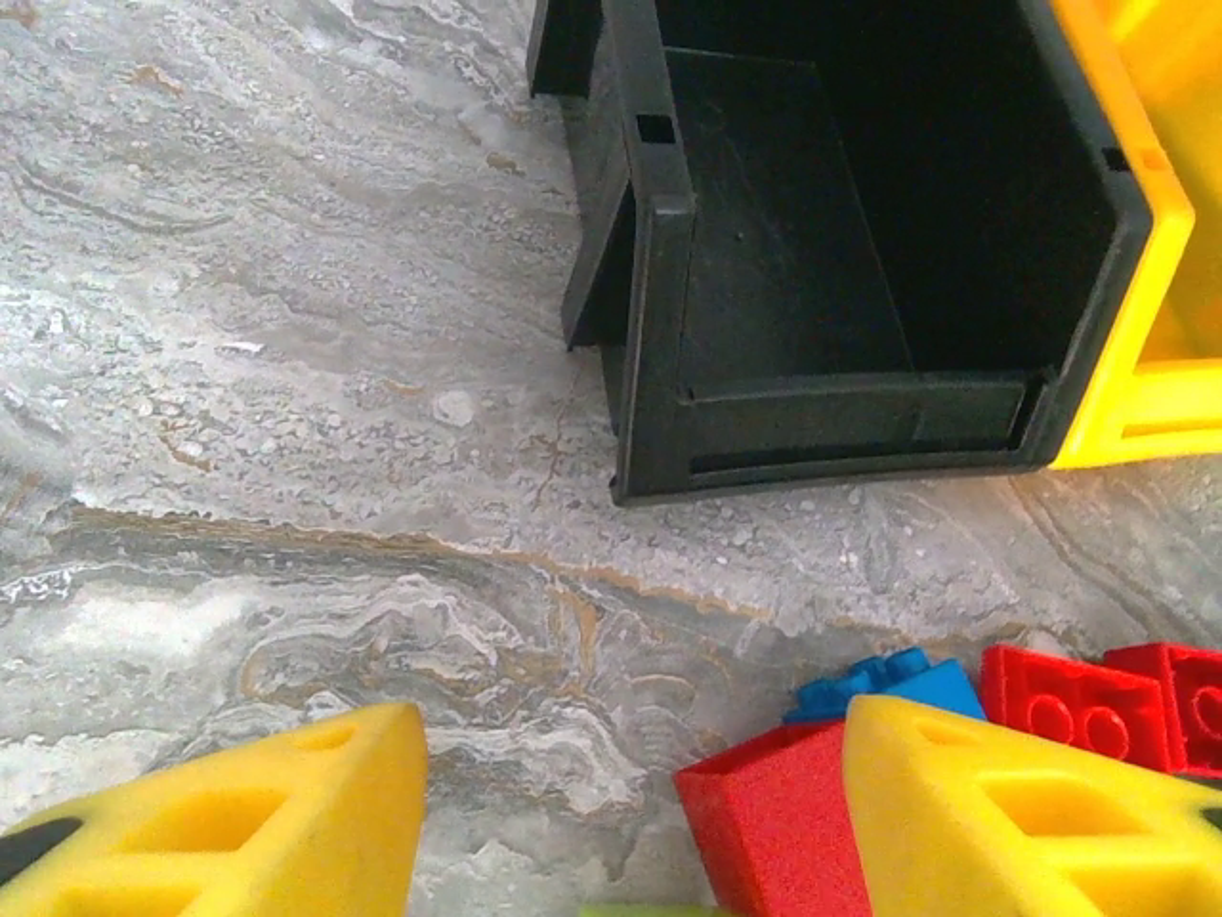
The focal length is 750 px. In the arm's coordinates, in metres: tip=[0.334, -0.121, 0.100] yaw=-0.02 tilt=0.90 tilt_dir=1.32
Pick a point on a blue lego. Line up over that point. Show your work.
Blue lego: pixel (902, 673)
Where the gripper would land: (529, 765)
Gap right in the picture ≈ 0.079 m
Gap up in the picture ≈ 0.020 m
Picture right, in the arm's axes = (cos(yaw), sin(yaw)) = (cos(-0.02), sin(-0.02)) = (1.000, -0.020)
Picture up, in the arm's axes = (-sin(yaw), cos(yaw)) = (0.020, 1.000)
Move = gap right × picture right + gap up × picture up = 0.079 × (1.000, -0.020) + 0.020 × (0.020, 1.000) = (0.079, 0.018) m
New position = tip + move = (0.334, -0.121) + (0.079, 0.018) = (0.413, -0.103) m
Length of the move = √(0.079² + 0.018²) = 0.081 m
Lined up already (within 0.02 m)? 0.081 ≥ 0.02, so no
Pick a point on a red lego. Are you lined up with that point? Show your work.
Red lego: pixel (1079, 705)
Where the gripper would land: (529, 765)
Gap right in the picture ≈ 0.134 m
Gap up in the picture ≈ 0.014 m
Picture right, in the arm's axes = (cos(yaw), sin(yaw)) = (cos(-0.02), sin(-0.02)) = (1.000, -0.020)
Picture up, in the arm's axes = (-sin(yaw), cos(yaw)) = (0.020, 1.000)
Move = gap right × picture right + gap up × picture up = 0.134 × (1.000, -0.020) + 0.014 × (0.020, 1.000) = (0.134, 0.011) m
New position = tip + move = (0.334, -0.121) + (0.134, 0.011) = (0.468, -0.110) m
Length of the move = √(0.134² + 0.011²) = 0.134 m
Lined up (within 0.02 m)? 0.134 ≥ 0.02, so no
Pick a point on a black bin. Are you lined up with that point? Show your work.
Black bin: pixel (867, 218)
Where the gripper would land: (529, 765)
Gap right in the picture ≈ 0.104 m
Gap up in the picture ≈ 0.171 m
Picture right, in the arm's axes = (cos(yaw), sin(yaw)) = (cos(-0.02), sin(-0.02)) = (1.000, -0.020)
Picture up, in the arm's axes = (-sin(yaw), cos(yaw)) = (0.020, 1.000)
Move = gap right × picture right + gap up × picture up = 0.104 × (1.000, -0.020) + 0.171 × (0.020, 1.000) = (0.107, 0.169) m
New position = tip + move = (0.334, -0.121) + (0.107, 0.169) = (0.441, 0.048) m
Length of the move = √(0.107² + 0.169²) = 0.200 m
Lined up (within 0.02 m)? 0.200 ≥ 0.02, so no
